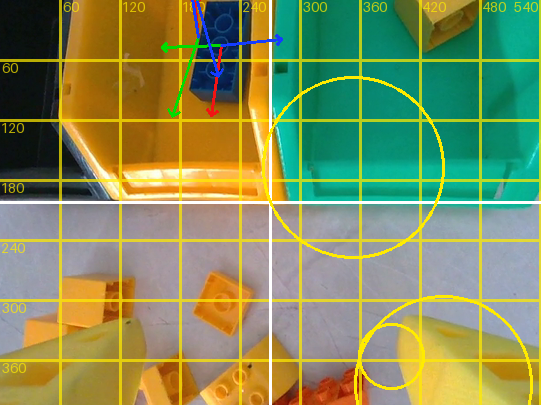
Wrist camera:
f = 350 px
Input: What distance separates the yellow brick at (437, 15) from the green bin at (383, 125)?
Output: 6.4 cm
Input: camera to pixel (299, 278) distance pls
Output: 22.4 cm
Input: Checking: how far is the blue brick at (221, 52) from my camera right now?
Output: 23.4 cm
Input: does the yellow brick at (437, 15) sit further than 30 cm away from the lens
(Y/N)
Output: N
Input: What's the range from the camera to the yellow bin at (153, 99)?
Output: 25.5 cm
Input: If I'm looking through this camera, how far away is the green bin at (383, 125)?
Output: 21.8 cm
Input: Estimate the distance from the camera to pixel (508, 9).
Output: 17.3 cm
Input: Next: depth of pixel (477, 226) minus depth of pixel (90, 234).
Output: -7.4 cm
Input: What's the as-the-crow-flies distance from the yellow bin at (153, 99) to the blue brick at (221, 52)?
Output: 6.3 cm
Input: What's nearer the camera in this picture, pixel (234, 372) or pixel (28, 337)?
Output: pixel (234, 372)
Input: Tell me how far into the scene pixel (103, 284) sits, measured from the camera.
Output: 22.8 cm
